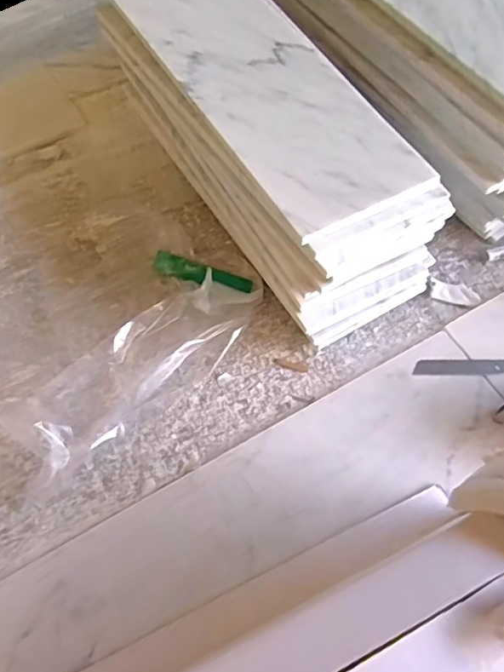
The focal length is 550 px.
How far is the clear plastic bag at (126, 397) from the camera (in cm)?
56.2
